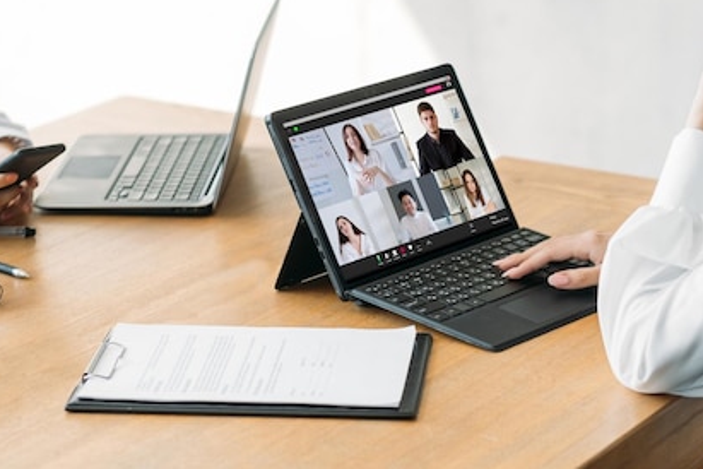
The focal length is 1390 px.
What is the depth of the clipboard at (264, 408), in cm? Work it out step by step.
Edge pixels: (81, 378), (425, 376)
True size ≈ 33.3 cm
Apparent size = √((425 − 81)² + (378 − 376)²) = 344 px
Distance from the camera = focal length × true size / apparent size = 1390 × 33.3 / 344 = 134.6 cm
